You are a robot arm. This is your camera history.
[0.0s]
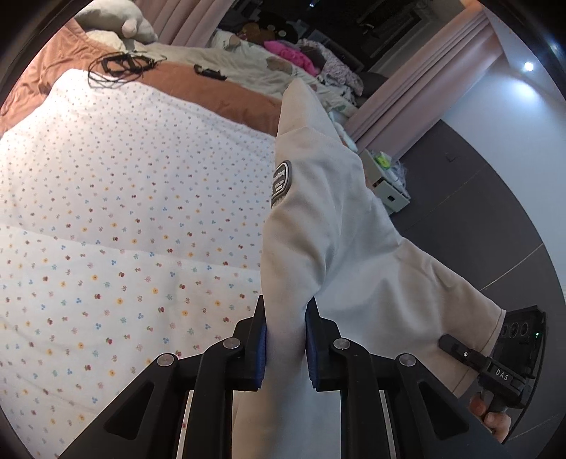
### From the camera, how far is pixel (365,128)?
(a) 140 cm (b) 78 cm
a

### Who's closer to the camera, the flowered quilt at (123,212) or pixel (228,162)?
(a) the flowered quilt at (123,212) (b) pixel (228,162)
a

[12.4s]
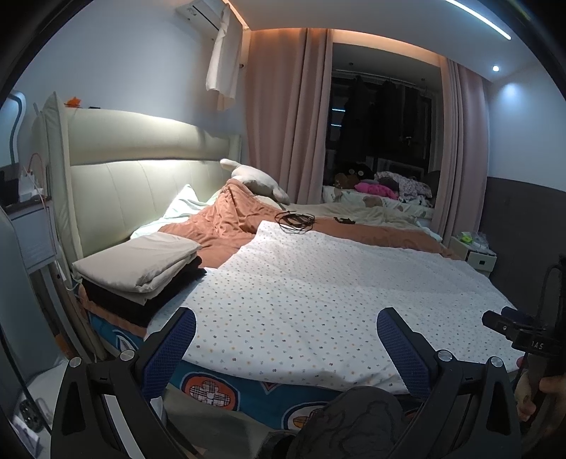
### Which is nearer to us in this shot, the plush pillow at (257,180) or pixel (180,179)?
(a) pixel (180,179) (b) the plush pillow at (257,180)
a

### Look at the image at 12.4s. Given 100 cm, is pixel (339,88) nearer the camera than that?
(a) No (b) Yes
a

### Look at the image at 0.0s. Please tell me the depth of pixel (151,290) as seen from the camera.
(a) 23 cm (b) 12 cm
a

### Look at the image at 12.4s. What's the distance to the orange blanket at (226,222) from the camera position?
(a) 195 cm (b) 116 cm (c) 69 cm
b

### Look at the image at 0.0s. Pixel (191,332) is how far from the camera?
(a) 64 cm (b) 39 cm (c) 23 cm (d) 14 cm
c

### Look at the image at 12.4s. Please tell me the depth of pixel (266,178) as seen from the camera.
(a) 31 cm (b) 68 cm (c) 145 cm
c

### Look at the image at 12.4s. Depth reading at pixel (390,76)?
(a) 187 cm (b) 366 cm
a

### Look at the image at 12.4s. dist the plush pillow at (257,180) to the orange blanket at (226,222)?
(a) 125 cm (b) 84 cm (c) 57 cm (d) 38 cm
d

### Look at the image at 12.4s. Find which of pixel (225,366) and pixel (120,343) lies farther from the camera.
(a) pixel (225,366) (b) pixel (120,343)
b

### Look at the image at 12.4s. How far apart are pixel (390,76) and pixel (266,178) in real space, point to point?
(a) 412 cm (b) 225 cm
b

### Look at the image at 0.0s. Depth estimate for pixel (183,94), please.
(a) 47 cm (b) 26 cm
a

